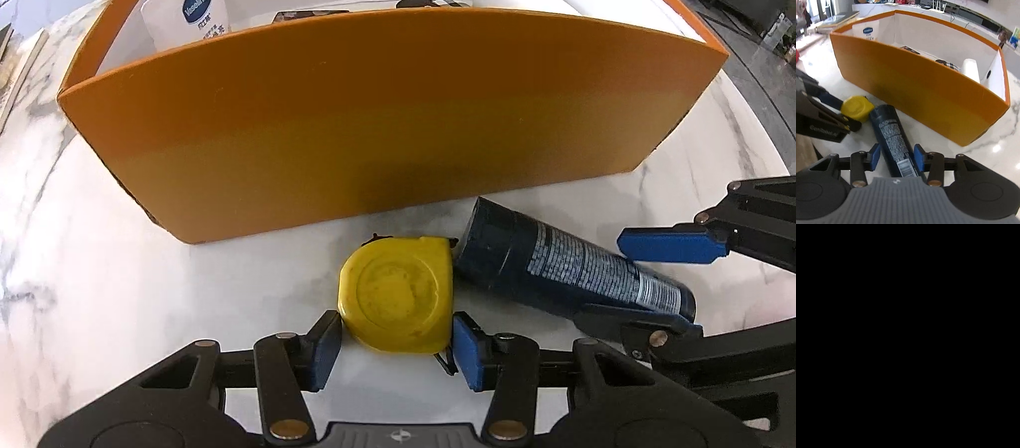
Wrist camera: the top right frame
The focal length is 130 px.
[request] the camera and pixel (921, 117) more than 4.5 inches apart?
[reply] yes
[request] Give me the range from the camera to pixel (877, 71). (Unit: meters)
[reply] 0.177 meters
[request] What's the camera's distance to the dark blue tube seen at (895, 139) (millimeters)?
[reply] 156 millimeters
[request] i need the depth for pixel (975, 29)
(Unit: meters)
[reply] 1.122 meters
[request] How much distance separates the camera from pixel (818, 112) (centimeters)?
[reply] 9.2 centimeters
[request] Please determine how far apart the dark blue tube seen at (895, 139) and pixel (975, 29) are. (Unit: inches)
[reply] 63.4 inches
